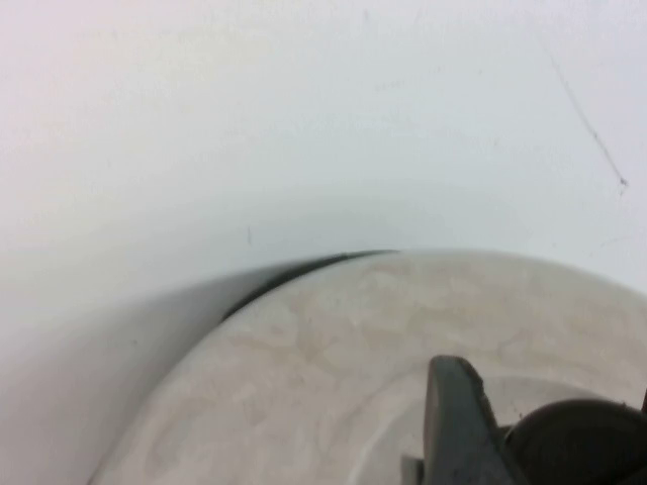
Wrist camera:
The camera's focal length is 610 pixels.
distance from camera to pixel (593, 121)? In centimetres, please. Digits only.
25.3
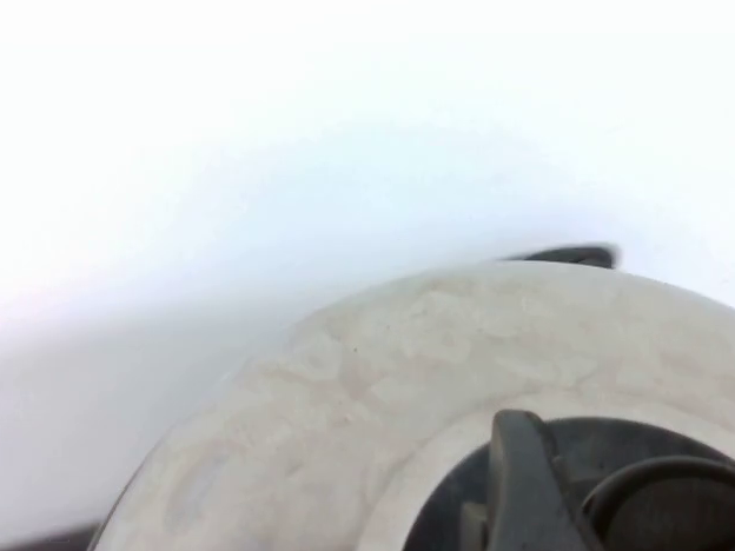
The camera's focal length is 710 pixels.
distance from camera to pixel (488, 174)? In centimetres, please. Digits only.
40.3
